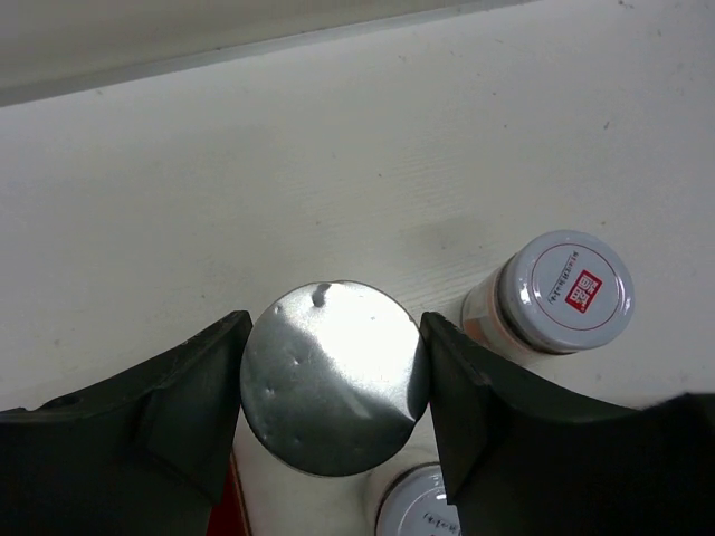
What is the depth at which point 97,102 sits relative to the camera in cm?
34.1

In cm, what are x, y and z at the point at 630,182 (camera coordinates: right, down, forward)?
(22.2, -7.2, 34.0)

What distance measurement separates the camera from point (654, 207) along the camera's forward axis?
335 mm

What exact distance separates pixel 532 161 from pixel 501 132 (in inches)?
1.35

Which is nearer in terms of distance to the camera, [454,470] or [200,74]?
[454,470]

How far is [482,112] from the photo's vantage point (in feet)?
1.157

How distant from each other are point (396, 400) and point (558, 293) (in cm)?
12.5

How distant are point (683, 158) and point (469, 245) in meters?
0.199

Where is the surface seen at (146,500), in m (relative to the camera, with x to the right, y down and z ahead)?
(-0.037, 0.041, 0.078)

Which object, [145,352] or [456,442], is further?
[145,352]

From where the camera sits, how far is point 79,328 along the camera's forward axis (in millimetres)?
290

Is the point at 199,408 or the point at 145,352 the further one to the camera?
the point at 145,352

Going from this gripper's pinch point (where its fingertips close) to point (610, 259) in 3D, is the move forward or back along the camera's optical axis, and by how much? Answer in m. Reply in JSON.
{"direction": "forward", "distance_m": 0.067}

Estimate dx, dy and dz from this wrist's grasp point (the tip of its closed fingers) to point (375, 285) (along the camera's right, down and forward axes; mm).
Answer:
(24, -9, 157)

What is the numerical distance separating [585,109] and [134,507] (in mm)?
407

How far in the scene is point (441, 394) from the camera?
118 millimetres

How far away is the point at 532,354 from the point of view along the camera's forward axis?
23.7 centimetres

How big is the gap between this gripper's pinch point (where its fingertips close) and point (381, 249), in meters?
0.171

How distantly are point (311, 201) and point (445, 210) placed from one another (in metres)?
0.100

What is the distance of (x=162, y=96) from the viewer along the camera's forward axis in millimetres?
345

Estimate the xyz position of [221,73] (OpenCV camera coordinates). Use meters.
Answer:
(-0.104, -0.164, 0.353)

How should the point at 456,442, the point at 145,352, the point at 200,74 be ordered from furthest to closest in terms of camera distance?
the point at 200,74 → the point at 145,352 → the point at 456,442

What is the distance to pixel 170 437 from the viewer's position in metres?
0.087

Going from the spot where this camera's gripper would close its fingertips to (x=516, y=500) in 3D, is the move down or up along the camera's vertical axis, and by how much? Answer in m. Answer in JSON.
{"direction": "down", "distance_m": 0.019}

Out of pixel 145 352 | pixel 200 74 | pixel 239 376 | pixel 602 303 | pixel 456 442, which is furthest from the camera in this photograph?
pixel 200 74

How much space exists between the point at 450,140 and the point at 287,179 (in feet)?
0.433

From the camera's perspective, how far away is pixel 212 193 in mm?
322
